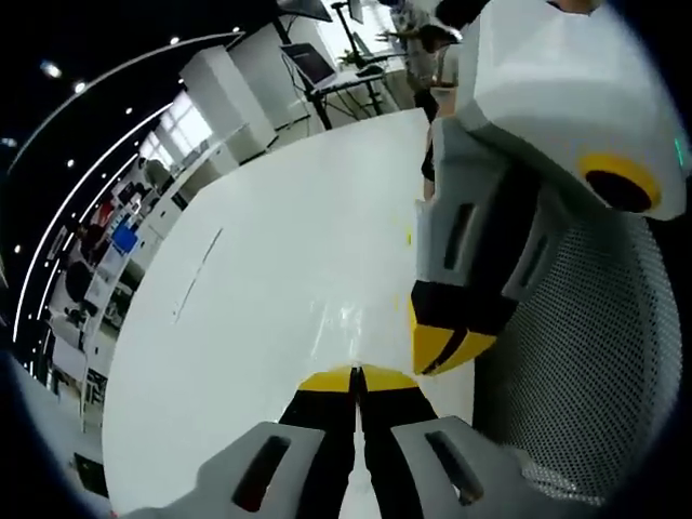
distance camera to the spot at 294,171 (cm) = 60.2
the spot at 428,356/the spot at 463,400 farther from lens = spot at 463,400
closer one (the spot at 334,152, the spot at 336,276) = spot at 336,276
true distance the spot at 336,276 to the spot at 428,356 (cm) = 21.3
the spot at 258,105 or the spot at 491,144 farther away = spot at 258,105
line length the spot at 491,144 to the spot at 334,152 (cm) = 58.6
